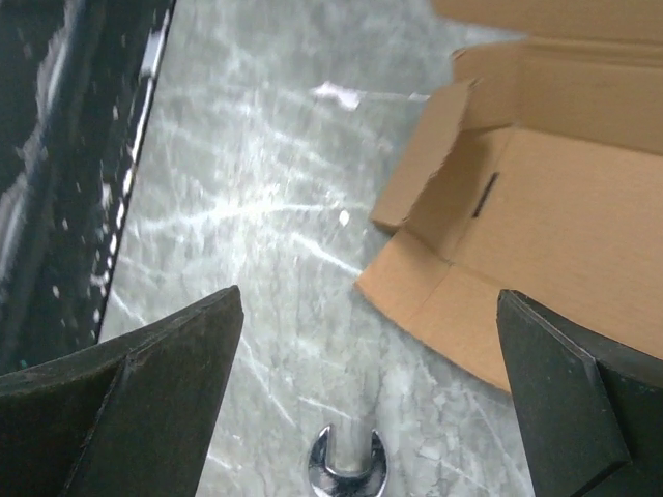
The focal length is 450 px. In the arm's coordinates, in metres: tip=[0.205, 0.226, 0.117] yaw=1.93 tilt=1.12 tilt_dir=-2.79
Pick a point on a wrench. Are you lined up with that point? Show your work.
Wrench: at (324, 478)
Going straight down, the gripper lands at: (376, 327)
Gap right in the image ≈ -0.026 m
Gap up in the image ≈ -0.079 m
Image right, in the arm's axes = (cos(yaw), sin(yaw)) = (cos(1.93), sin(1.93)) = (-0.352, 0.936)
Image up, in the arm's axes = (-sin(yaw), cos(yaw)) = (-0.936, -0.352)
Move = gap right * image right + gap up * image up = -0.026 * (-0.352, 0.936) + (-0.079) * (-0.936, -0.352) = (0.083, 0.003) m
Target = tip + move = (0.205, 0.226) + (0.083, 0.003) = (0.288, 0.229) m
Distance to move = sqrt(0.083^2 + 0.003^2) = 0.083 m
Lined up (within 0.02 m)? 0.083 >= 0.02, so no
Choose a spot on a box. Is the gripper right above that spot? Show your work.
Box: at (602, 186)
Going straight down, the gripper lands at: (376, 327)
Gap right in the image ≈ 0.113 m
Gap up in the image ≈ 0.065 m
Image right, in the arm's axes = (cos(yaw), sin(yaw)) = (cos(1.93), sin(1.93)) = (-0.352, 0.936)
Image up, in the arm's axes = (-sin(yaw), cos(yaw)) = (-0.936, -0.352)
Move = gap right * image right + gap up * image up = 0.113 * (-0.352, 0.936) + 0.065 * (-0.936, -0.352) = (-0.101, 0.083) m
Target = tip + move = (0.205, 0.226) + (-0.101, 0.083) = (0.104, 0.309) m
Distance to move = sqrt((-0.101)^2 + 0.083^2) = 0.131 m
Lined up (within 0.02 m)? 0.131 >= 0.02, so no
